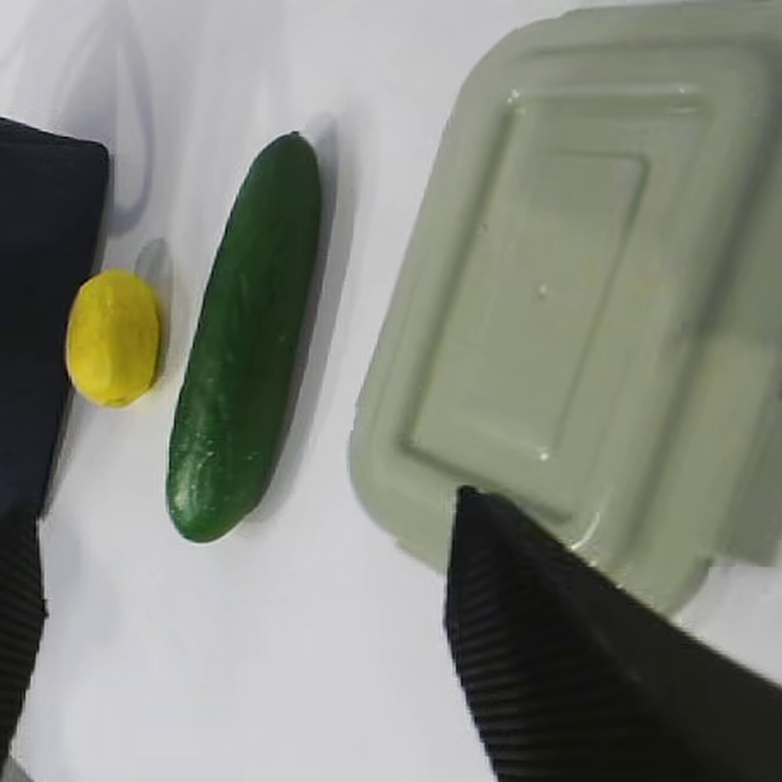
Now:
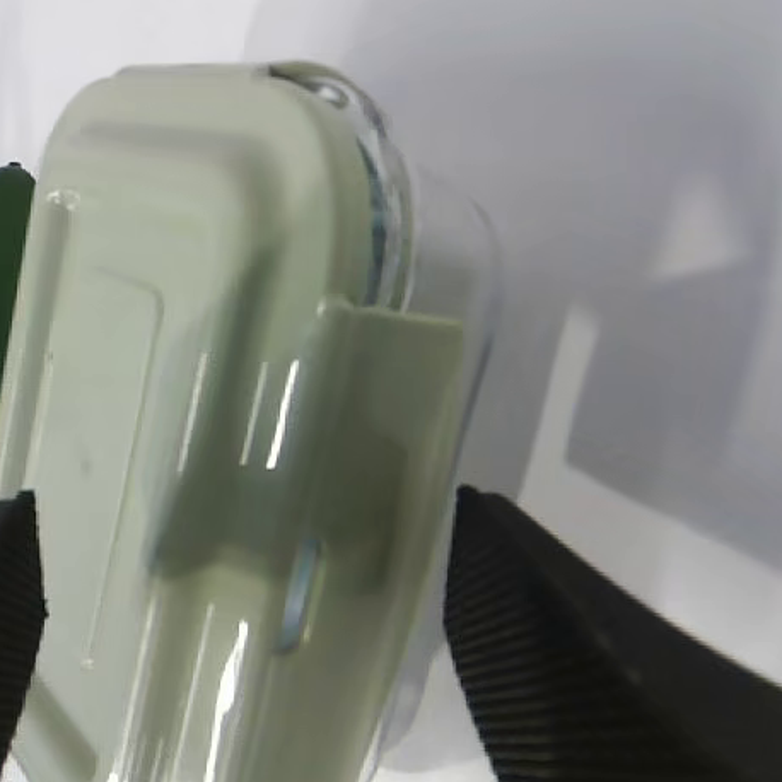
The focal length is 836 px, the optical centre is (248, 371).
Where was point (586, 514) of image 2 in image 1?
out of view
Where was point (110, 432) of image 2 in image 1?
[580, 265]
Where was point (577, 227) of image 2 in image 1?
out of view
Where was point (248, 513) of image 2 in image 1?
[757, 294]
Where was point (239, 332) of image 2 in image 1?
[758, 164]
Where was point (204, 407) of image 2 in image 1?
[720, 220]
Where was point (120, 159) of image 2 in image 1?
[596, 66]
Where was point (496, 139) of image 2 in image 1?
out of view
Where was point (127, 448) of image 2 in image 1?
[605, 272]
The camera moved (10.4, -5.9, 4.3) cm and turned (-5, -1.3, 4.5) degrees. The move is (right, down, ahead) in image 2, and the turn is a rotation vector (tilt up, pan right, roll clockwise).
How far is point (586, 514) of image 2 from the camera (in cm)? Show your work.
In image 1: out of view, so can't triangulate
Depth by eye ~ 14.1 cm
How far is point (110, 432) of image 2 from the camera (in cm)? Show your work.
In image 1: (580, 265)
Lens distortion: small
Corrected for the turn = (580, 265) rotated by (5, 1.3, -4.5) degrees = (595, 161)
Shift in x = 595 - 110 = 485 px
Pixels from centre = 595 - 248 = 347 px
Depth = (focal length * move right - pixels from centre * move ahead) / shift = (836 * 10.4 - 347 * 4.3) / 485 = (8694.4 - 1492.1) / 485 = 7202.3 / 485 = 14.9 cm
